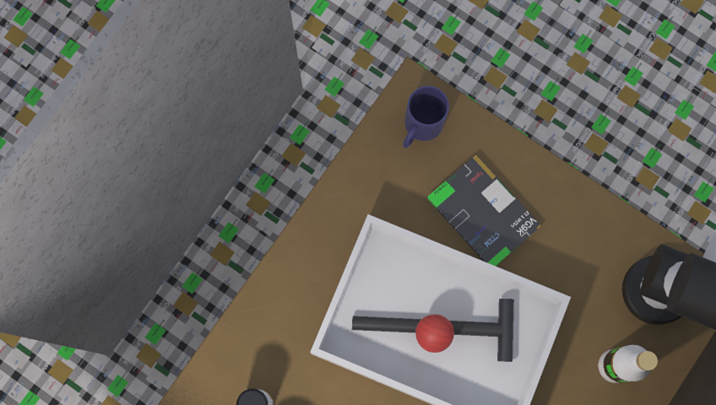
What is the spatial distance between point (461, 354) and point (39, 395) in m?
1.298

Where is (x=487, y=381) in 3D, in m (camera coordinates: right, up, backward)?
(0.229, -0.318, -2.032)

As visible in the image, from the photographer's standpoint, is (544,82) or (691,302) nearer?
(691,302)

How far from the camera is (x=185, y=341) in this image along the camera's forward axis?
9.484 ft

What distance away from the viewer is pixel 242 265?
2.925 m

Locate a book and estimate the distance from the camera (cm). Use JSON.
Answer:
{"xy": [484, 211], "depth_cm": 207.5}

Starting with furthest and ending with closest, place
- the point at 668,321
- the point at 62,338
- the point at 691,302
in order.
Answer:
1. the point at 62,338
2. the point at 668,321
3. the point at 691,302

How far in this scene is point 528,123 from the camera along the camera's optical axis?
2.994m

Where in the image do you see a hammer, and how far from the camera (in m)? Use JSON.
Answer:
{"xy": [458, 326], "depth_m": 2.024}

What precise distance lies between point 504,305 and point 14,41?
5.407 ft

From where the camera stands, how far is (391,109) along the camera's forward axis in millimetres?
2122

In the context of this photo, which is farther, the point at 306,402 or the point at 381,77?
the point at 381,77

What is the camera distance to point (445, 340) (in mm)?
1963

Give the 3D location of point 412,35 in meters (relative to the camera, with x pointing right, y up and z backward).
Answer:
(0.144, 0.441, -3.035)

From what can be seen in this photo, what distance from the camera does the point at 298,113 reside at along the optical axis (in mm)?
2996

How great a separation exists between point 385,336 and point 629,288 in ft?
1.443

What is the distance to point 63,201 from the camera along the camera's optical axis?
1.868 m

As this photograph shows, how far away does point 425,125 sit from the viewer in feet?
6.562

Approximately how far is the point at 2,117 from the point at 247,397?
143.2 centimetres
